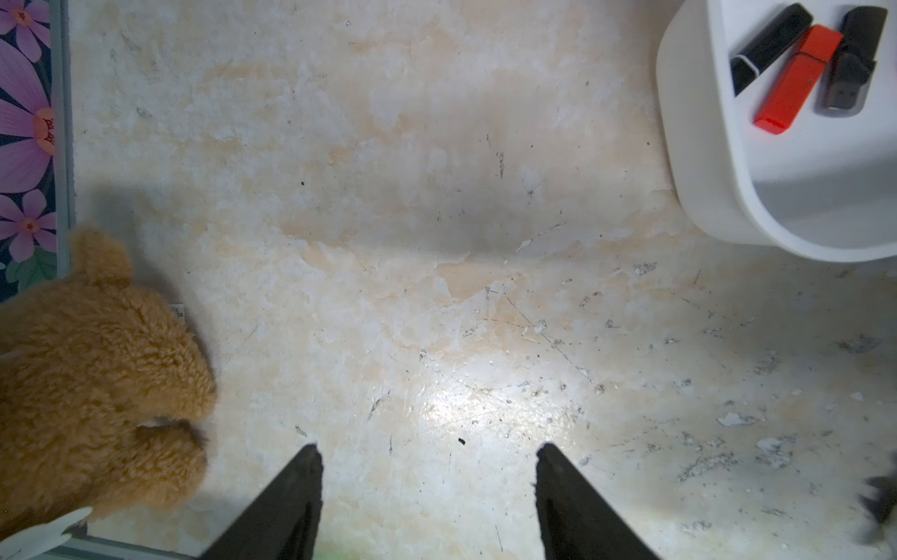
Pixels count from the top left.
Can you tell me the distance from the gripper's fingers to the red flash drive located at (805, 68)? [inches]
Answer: 11.3
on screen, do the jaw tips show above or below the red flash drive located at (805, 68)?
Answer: below
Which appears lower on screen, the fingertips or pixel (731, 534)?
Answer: pixel (731, 534)
